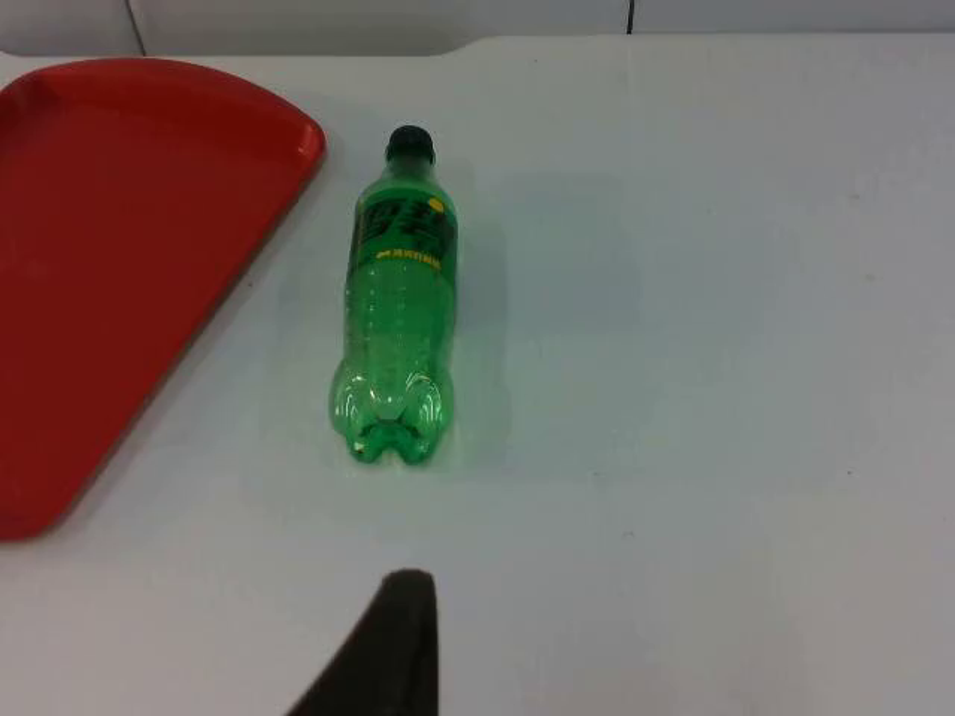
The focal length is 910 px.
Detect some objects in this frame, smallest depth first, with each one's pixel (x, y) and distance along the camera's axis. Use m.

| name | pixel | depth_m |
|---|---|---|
| green plastic bottle | [391, 388] | 0.442 |
| red tray | [135, 194] | 0.611 |

